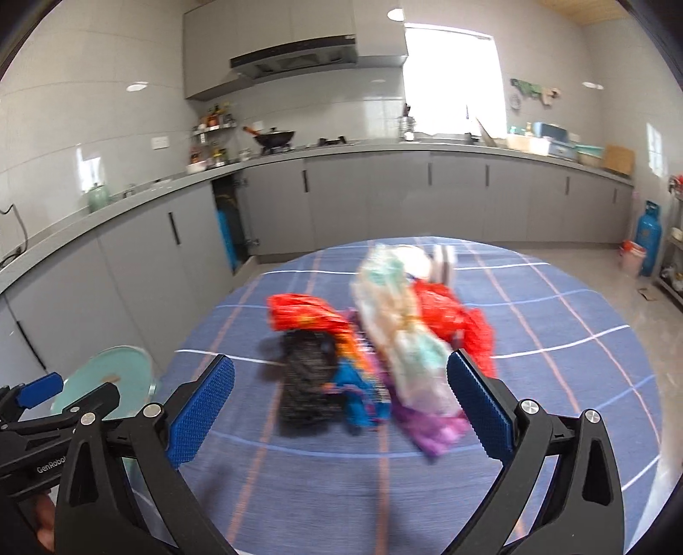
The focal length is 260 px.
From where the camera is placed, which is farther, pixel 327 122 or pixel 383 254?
pixel 327 122

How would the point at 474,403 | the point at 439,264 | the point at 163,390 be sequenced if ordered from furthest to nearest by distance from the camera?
the point at 439,264, the point at 163,390, the point at 474,403

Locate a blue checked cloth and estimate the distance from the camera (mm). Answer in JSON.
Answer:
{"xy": [532, 324], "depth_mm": 248}

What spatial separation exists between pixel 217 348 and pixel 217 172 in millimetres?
1327

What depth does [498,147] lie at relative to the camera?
4.989ft

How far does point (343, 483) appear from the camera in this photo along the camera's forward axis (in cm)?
14.0

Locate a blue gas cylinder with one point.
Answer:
[647, 235]

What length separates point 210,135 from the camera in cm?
185.4

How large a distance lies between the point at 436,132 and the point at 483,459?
92.59 inches

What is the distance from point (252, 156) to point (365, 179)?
0.871 metres

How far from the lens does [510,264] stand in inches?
14.45

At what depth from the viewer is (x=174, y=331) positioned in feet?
3.154

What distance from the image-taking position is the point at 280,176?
163.1 cm

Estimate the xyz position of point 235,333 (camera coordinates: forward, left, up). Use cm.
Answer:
(29.0, 12.0, -6.2)

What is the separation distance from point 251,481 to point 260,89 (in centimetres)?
250.2

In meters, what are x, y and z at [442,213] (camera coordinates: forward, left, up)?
(1.680, -0.717, 0.462)

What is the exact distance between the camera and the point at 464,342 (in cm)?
21.6

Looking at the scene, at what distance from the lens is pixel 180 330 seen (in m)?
1.002

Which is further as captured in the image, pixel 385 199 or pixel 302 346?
pixel 385 199
